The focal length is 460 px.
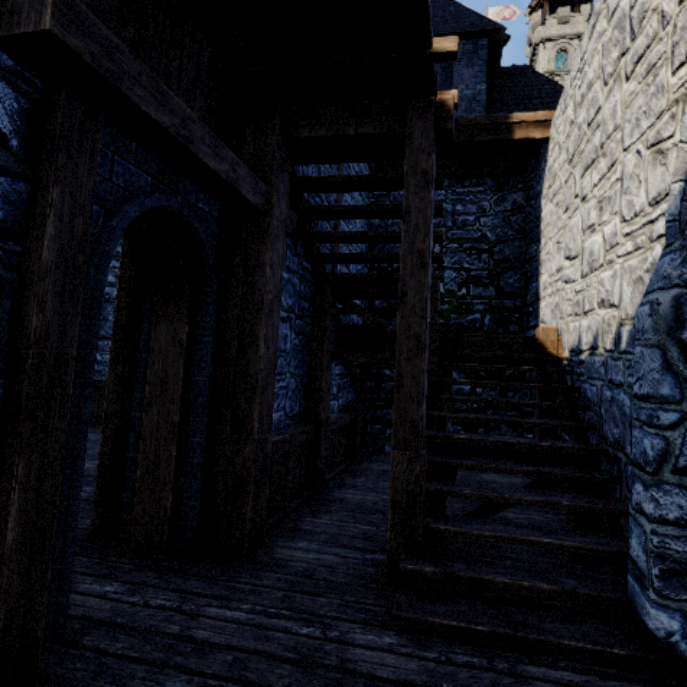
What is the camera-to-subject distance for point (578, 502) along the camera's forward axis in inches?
148

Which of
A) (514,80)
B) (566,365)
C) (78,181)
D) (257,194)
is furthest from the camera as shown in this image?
(514,80)

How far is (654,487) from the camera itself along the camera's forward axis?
2.74m

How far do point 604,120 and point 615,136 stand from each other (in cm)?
52

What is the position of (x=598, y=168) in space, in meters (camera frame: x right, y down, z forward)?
(2.76, -1.90, 4.80)

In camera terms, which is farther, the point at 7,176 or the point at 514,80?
the point at 514,80

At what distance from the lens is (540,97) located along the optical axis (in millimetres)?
13530

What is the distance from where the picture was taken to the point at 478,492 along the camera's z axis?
3.95m

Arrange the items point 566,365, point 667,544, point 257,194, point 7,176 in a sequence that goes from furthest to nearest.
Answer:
point 566,365 → point 257,194 → point 667,544 → point 7,176

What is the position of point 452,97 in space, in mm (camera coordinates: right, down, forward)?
(953, -2140, 3868)

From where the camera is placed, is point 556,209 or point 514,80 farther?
point 514,80

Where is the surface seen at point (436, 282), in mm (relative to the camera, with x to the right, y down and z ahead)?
(1191, -791, 5762)

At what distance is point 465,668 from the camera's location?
267 centimetres

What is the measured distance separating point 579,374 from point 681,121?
3.11 meters

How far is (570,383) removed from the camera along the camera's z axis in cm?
580

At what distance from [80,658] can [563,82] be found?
64683mm

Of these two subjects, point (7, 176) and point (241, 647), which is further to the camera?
point (241, 647)

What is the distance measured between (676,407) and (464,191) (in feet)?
25.4

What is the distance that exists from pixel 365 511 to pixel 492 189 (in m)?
7.07

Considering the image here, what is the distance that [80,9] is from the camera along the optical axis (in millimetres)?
2050

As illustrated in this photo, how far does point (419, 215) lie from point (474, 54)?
12.9 meters

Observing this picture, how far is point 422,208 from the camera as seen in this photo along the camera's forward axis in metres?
3.83

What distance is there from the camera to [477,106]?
13.5 meters
